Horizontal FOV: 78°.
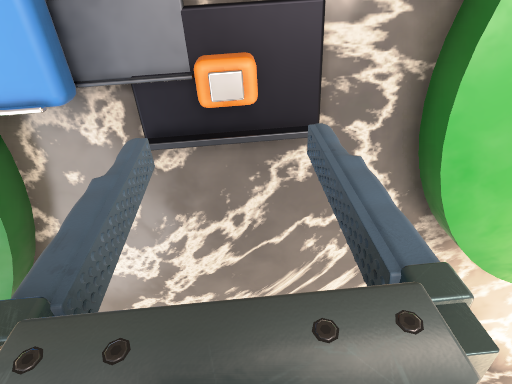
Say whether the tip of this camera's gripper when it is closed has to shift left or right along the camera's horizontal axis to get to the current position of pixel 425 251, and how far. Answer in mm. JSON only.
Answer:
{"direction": "right", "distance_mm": 59}

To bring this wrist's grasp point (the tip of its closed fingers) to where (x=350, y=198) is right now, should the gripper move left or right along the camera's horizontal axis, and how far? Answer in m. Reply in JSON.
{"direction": "right", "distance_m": 0.045}

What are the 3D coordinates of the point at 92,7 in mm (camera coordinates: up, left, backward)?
(150, 133, -259)

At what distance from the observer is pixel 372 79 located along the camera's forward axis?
31.4 centimetres

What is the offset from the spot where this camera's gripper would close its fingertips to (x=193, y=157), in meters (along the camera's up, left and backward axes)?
(0.013, 0.054, -0.179)

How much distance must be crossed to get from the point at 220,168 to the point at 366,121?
0.17 m

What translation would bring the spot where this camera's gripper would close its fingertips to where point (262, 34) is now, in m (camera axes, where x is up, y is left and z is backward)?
(0.114, -0.019, -0.113)

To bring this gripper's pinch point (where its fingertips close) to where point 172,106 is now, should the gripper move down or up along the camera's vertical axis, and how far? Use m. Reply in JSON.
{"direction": "up", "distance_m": 0.058}

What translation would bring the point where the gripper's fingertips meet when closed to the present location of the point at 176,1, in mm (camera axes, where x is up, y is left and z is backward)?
(132, 52, -95)

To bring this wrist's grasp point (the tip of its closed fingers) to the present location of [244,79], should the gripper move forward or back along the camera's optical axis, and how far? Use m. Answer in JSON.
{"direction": "forward", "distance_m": 0.096}

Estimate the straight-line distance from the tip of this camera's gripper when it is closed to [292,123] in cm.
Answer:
17.2

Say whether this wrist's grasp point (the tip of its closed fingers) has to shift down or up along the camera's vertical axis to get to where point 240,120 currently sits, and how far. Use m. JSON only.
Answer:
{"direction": "up", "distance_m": 0.047}

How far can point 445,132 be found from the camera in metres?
0.30

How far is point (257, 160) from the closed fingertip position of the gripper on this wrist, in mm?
187

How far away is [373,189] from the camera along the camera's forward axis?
109mm

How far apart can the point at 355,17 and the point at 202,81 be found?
0.15 meters

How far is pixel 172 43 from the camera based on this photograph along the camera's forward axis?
0.28 metres

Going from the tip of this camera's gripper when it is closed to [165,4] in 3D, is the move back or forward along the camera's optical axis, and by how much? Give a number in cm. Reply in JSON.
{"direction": "forward", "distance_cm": 9.6}

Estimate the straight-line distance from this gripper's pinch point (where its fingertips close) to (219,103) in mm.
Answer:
119

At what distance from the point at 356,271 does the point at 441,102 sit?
0.25 m
